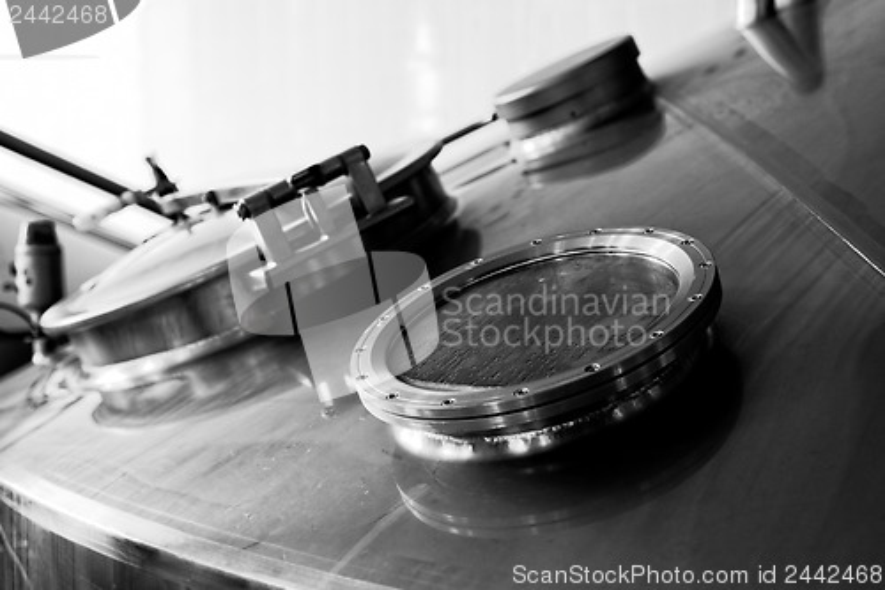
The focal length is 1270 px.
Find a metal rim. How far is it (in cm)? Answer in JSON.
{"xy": [218, 266], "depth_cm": 130.9}
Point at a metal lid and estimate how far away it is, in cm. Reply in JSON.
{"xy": [186, 257], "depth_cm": 138.5}
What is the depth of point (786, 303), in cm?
106.6
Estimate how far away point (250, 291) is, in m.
1.31
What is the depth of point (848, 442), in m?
0.93
